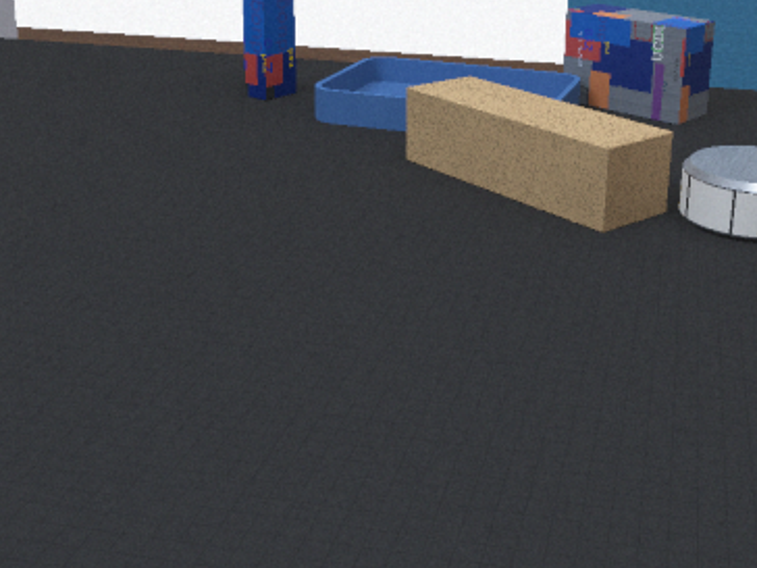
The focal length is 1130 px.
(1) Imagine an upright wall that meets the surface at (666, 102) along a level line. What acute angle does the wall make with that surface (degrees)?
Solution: 0
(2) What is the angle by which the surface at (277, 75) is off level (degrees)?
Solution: 90
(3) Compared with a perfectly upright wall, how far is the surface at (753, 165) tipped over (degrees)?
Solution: 90
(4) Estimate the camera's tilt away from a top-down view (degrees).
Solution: 67
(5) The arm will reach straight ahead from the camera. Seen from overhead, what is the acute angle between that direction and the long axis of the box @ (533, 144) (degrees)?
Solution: 37
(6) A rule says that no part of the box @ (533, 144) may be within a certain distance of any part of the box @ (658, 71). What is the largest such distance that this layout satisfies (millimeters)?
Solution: 158
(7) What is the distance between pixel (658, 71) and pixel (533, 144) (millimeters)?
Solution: 237
